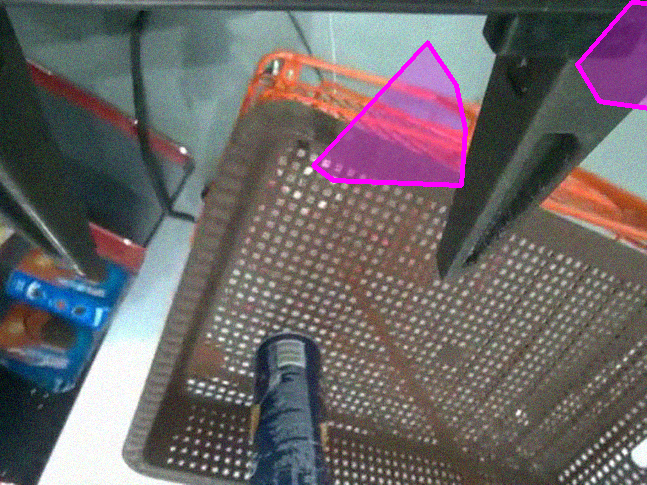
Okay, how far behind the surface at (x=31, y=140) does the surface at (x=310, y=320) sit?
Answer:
31.8 cm more distance.
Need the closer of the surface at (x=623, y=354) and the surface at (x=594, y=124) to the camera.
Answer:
Going with the surface at (x=594, y=124).
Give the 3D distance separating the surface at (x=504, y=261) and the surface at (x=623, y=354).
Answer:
Best guess: 19.4 cm.
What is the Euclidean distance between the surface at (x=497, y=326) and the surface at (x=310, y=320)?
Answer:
roughly 18.5 cm
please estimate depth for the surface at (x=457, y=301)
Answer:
42.0 cm.
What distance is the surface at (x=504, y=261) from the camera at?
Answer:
The depth is 40.2 cm.
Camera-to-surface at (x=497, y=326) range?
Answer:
Approximately 43.9 cm.
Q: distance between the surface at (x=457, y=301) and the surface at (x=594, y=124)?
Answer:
Approximately 35.8 cm.
